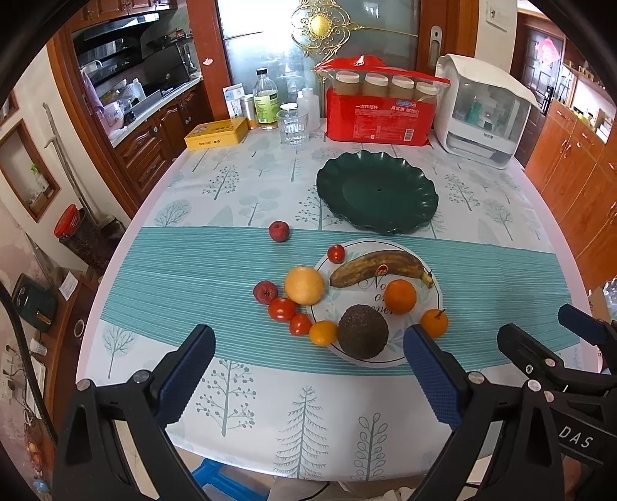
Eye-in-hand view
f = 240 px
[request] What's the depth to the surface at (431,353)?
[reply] 8.4 cm.
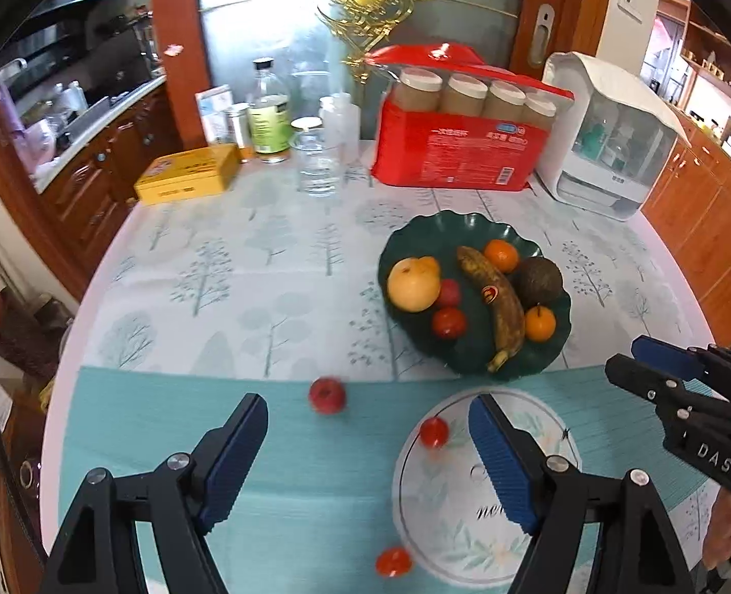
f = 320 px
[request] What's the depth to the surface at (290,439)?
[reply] 25.9 cm.
